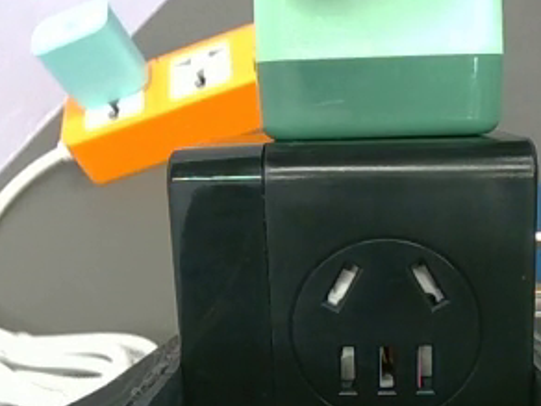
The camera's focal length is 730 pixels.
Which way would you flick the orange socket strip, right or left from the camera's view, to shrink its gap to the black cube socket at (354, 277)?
Right
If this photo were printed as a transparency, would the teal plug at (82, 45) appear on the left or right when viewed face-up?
Left
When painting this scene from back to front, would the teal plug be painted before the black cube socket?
Yes
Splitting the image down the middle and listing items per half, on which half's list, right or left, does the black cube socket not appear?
Left
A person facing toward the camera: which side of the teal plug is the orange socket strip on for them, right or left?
Left
